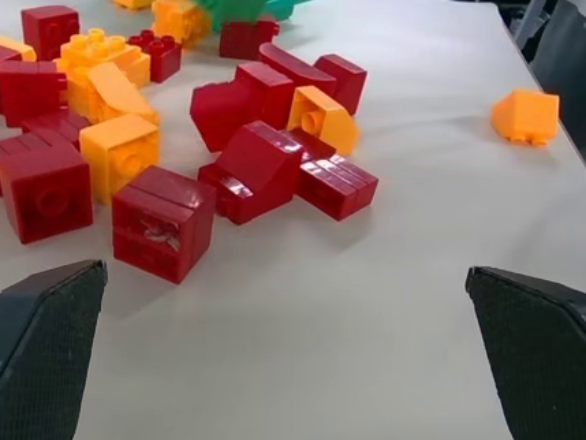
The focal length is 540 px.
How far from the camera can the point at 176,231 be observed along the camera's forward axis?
20.7 cm

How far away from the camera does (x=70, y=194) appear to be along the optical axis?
0.735 ft

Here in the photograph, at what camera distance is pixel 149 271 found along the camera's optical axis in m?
0.223

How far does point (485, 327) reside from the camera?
0.330ft

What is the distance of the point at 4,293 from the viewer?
0.075 metres

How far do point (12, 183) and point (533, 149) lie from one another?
35.1cm

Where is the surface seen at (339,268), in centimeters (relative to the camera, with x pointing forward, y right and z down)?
(25.3, 2.1, 2.3)

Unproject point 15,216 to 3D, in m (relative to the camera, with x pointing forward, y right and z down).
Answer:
(0.215, -0.115, -0.002)

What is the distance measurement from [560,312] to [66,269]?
0.079 metres

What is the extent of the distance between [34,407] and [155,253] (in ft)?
0.504

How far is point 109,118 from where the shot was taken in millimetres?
272

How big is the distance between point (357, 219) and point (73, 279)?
0.217 metres

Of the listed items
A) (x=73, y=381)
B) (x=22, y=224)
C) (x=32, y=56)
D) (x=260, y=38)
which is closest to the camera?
(x=73, y=381)

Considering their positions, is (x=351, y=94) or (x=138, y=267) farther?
(x=351, y=94)

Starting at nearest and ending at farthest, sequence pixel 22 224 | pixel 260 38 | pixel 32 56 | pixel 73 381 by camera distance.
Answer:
1. pixel 73 381
2. pixel 22 224
3. pixel 32 56
4. pixel 260 38

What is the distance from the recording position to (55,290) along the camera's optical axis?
0.077m

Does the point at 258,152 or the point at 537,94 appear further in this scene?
the point at 537,94

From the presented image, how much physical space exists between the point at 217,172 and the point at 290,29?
0.304 metres

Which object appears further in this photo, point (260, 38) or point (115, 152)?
point (260, 38)

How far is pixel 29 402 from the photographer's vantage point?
0.065m

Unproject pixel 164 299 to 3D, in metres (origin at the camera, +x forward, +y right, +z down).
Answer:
(0.214, -0.052, 0.032)

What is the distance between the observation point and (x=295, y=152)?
0.269 metres

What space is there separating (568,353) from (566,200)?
31.4cm
